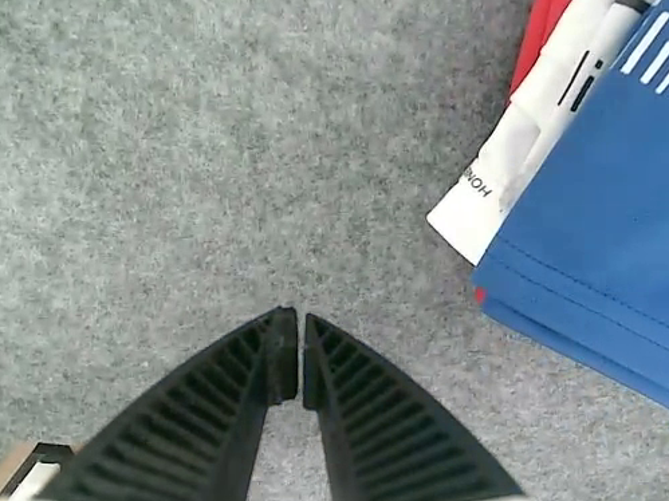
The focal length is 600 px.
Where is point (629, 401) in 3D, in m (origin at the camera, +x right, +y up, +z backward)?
(0.136, -0.069, -0.281)

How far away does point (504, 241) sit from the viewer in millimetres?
187

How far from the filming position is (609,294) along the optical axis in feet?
0.61

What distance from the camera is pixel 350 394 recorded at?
0.11m

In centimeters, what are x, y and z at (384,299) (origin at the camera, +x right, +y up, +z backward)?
(2.1, -2.1, -25.7)

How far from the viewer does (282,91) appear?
226 millimetres

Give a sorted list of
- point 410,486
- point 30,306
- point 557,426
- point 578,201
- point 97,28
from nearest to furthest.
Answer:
point 410,486, point 578,201, point 97,28, point 30,306, point 557,426

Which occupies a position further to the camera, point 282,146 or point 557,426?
point 557,426

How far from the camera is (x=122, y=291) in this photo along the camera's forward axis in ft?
0.82

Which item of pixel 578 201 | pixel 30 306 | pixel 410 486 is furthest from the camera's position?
pixel 30 306

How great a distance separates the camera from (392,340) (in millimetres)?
264

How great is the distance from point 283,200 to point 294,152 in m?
0.02

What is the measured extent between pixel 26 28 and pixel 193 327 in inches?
5.09

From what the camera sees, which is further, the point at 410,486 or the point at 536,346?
the point at 536,346

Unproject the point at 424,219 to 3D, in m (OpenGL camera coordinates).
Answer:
(0.037, 0.013, -0.246)

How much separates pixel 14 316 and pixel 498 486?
225 mm

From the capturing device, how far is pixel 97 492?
82 millimetres

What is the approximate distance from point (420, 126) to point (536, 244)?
73 millimetres

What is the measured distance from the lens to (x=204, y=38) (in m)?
0.22

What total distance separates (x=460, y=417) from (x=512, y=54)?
6.30 inches

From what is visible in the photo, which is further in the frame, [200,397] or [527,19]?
[527,19]

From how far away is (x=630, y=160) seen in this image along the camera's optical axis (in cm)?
18.0

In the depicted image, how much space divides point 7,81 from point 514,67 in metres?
0.19
